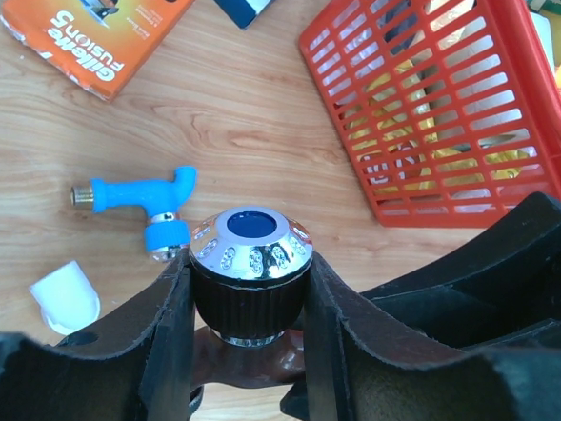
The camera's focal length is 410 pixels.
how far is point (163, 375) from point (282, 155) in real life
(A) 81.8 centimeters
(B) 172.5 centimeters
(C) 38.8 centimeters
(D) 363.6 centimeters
C
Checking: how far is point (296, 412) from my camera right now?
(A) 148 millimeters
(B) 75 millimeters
A
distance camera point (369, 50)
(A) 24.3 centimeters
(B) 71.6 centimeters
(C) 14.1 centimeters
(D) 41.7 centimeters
D
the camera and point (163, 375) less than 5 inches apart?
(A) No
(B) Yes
B
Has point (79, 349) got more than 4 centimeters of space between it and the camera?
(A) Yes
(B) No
A
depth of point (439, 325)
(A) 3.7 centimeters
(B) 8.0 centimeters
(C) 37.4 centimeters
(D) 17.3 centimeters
D
